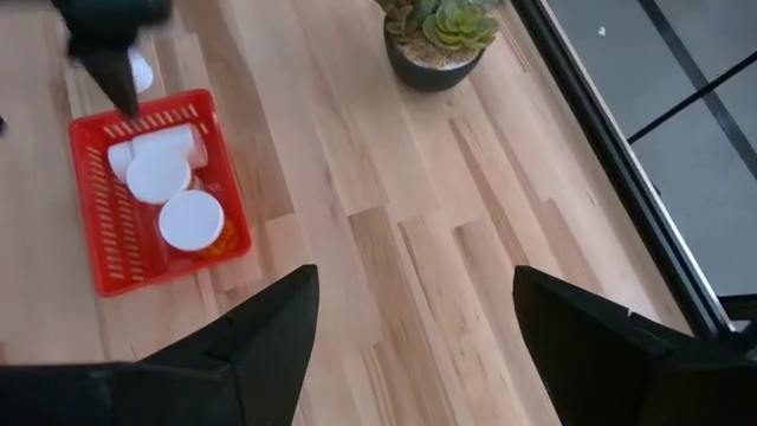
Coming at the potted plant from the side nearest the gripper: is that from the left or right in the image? left
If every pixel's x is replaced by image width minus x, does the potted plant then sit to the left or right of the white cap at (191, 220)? left
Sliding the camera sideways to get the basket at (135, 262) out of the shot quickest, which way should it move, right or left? right
